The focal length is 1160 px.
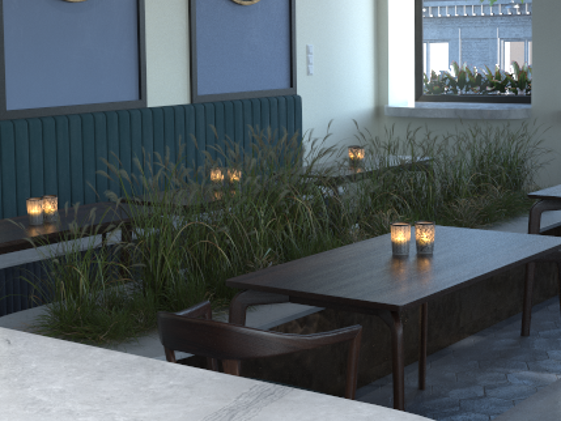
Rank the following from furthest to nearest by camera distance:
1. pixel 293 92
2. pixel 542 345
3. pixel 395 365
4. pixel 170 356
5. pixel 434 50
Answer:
pixel 434 50, pixel 293 92, pixel 542 345, pixel 395 365, pixel 170 356

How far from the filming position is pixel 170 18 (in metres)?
7.84

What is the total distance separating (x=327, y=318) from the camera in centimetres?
507

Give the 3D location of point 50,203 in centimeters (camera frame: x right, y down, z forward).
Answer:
(-108, -3, 540)

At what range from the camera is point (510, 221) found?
23.2 ft

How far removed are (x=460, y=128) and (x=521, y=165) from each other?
2.40m

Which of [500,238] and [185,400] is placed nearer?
[185,400]

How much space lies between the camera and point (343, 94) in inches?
383

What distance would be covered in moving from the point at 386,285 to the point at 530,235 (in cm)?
117

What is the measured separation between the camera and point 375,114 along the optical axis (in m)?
10.2

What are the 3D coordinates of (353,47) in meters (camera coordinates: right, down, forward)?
(0.62, -1.38, 9.81)

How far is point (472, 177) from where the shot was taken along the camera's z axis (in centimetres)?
690

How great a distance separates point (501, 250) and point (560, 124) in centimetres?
496

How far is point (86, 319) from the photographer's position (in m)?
4.47

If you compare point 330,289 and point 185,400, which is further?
point 330,289

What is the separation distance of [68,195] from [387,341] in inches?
97.3

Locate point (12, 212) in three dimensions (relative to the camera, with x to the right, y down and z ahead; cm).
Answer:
(-156, 1, 669)

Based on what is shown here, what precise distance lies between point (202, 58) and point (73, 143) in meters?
1.46

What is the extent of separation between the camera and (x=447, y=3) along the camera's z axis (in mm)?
10250

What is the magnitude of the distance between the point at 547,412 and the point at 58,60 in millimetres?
4295

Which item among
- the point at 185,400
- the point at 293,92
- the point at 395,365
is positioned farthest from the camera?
the point at 293,92

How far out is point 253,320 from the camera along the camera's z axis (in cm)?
467

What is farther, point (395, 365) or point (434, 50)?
point (434, 50)
